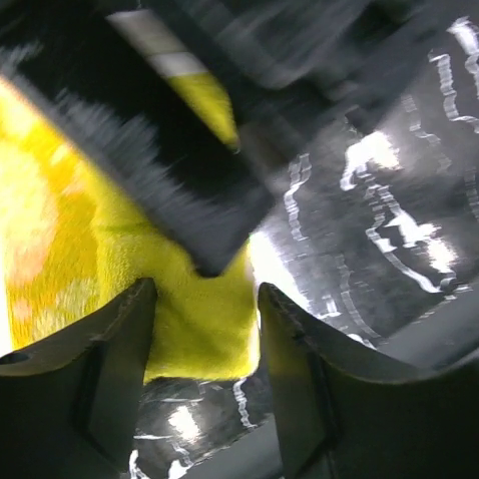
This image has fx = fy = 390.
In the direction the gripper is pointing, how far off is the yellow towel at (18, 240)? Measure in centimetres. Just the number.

1.6

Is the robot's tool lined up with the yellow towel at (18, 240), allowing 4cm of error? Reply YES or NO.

NO.

